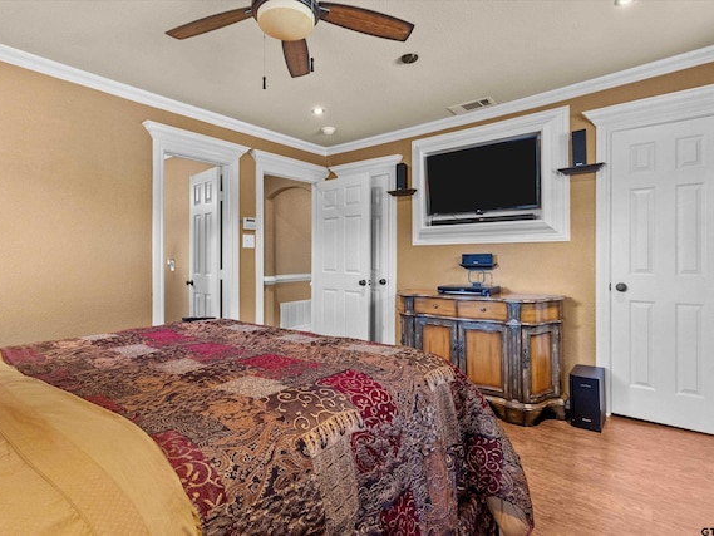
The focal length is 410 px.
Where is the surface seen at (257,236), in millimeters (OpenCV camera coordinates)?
(-1029, -324, 4180)

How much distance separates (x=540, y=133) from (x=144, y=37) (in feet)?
9.92

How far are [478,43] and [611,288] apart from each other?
2.03m

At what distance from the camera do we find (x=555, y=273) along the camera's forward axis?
3.42 metres

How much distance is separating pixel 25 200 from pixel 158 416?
2.54 metres

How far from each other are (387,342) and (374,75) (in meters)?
2.60

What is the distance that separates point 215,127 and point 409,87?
1.84m

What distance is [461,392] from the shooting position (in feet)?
5.16

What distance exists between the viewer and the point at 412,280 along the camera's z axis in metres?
4.25

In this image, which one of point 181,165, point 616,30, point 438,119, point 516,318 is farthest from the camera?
point 181,165

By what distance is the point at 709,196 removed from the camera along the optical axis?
2.80m

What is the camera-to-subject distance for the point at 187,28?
1883 millimetres

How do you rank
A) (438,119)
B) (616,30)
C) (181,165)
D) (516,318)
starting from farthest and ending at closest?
(181,165), (438,119), (516,318), (616,30)

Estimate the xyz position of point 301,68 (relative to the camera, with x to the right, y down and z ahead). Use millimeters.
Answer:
(-296, -1061, 2161)

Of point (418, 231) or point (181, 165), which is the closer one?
point (418, 231)

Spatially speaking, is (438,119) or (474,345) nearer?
(474,345)

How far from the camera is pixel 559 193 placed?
3385 mm

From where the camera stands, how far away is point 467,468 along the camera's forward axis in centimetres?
154

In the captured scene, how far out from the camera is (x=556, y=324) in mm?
3207

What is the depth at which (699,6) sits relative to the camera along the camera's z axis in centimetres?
228

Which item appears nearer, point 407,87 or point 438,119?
point 407,87

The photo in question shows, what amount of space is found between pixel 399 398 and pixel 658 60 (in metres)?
3.13

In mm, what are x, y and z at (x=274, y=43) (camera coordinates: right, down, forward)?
(-519, -1401, 2528)
